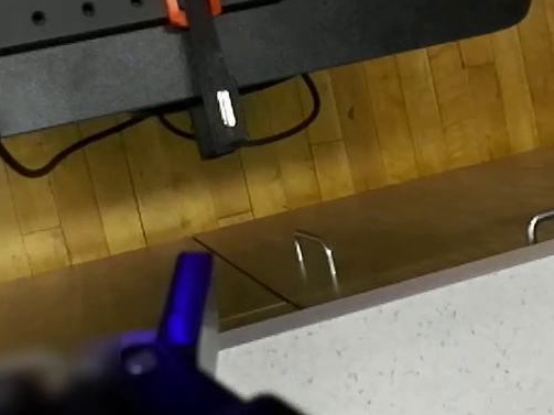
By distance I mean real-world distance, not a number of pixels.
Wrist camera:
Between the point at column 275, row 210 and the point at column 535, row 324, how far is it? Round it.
~90 cm
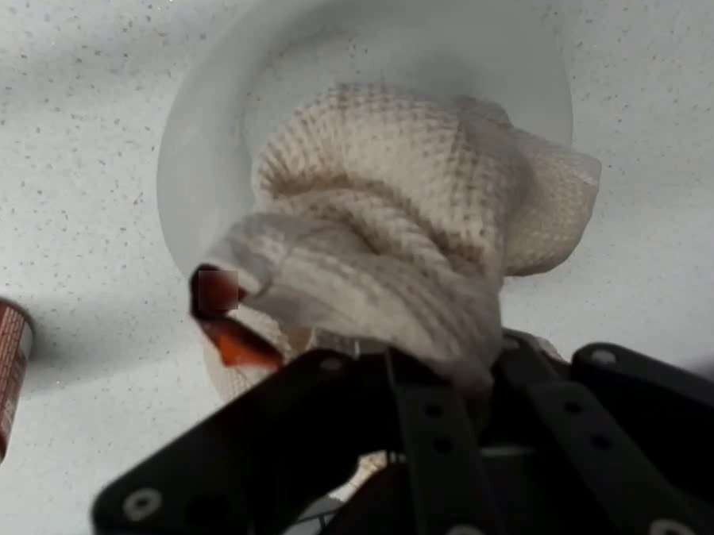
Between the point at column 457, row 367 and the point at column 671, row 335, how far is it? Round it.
~51 cm
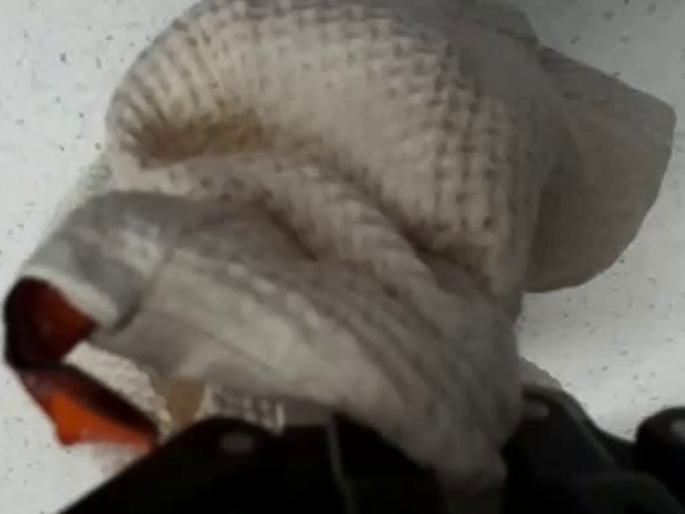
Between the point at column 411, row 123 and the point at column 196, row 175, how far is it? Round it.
~3 cm
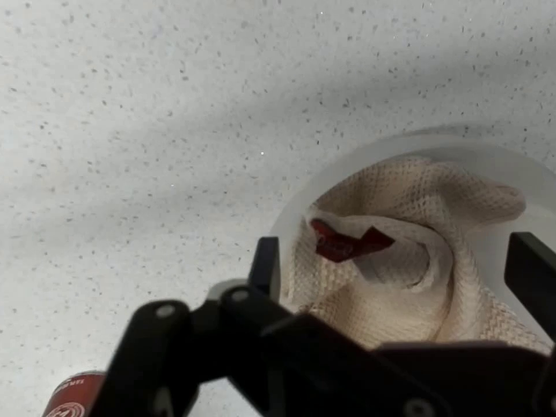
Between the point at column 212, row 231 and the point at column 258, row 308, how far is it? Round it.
~19 cm
